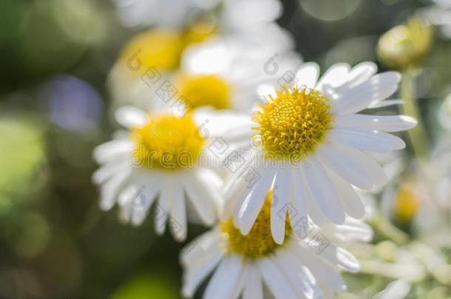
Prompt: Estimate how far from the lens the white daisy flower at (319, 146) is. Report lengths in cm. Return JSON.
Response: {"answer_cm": 16.5}

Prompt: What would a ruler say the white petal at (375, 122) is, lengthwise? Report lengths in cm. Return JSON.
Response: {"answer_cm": 1.6}

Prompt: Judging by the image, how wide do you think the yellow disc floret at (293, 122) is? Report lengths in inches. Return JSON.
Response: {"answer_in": 0.7}

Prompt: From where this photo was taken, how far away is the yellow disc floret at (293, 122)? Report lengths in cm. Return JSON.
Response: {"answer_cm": 16.8}

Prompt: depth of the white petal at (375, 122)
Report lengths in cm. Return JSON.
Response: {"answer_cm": 16.1}

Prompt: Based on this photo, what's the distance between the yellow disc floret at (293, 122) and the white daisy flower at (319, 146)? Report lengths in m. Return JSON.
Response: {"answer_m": 0.008}

